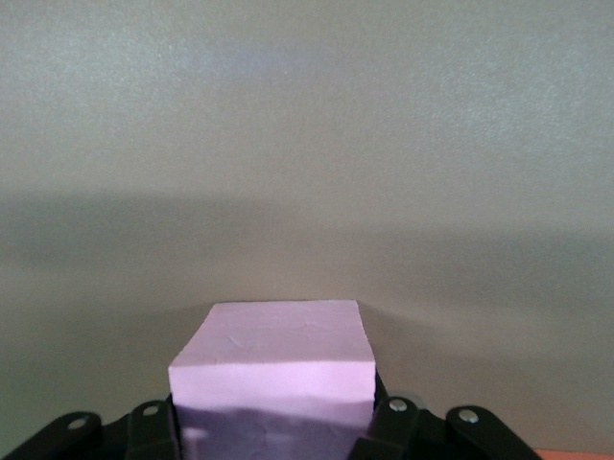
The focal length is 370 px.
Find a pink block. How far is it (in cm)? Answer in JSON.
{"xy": [273, 378], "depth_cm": 10.8}
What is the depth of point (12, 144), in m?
0.160
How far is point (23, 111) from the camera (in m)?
0.158
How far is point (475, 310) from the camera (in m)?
0.167
